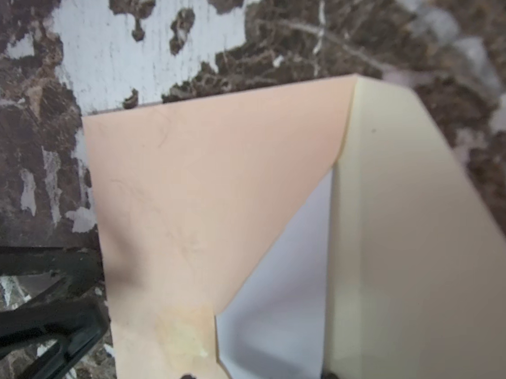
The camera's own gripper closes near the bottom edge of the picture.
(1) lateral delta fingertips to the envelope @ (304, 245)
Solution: 1.6 centimetres to the right.
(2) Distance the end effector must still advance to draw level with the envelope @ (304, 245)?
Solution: Approximately 1.4 centimetres.
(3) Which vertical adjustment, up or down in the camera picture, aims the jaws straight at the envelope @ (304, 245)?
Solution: Up.
